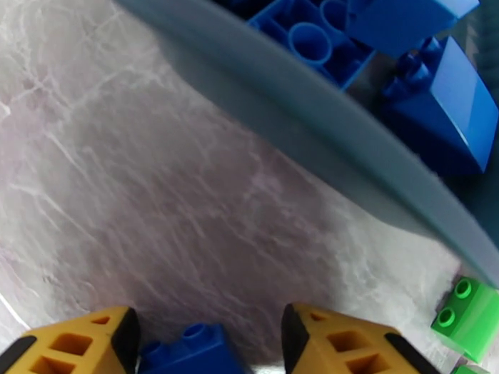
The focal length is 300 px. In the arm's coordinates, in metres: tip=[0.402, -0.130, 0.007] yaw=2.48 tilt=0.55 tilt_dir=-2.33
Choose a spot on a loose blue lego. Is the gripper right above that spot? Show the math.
Loose blue lego: pixel (195, 357)
Spot straight below the gripper: (218, 317)
Gap right in the picture ≈ -0.008 m
Gap up in the picture ≈ -0.009 m
Picture right, in the arm's axes = (cos(yaw), sin(yaw)) = (cos(2.48), sin(2.48)) = (-0.789, 0.614)
Picture up, in the arm's axes = (-sin(yaw), cos(yaw)) = (-0.614, -0.789)
Move = gap right × picture right + gap up × picture up = -0.008 × (-0.789, 0.614) + (-0.009) × (-0.614, -0.789) = (0.012, 0.002) m
Goal = tip + move = (0.402, -0.130) + (0.012, 0.002) = (0.414, -0.128) m
Distance to move = √(0.012² + 0.002²) = 0.012 m
Lined up (within 0.02 m)? 0.012 < 0.02, so yes
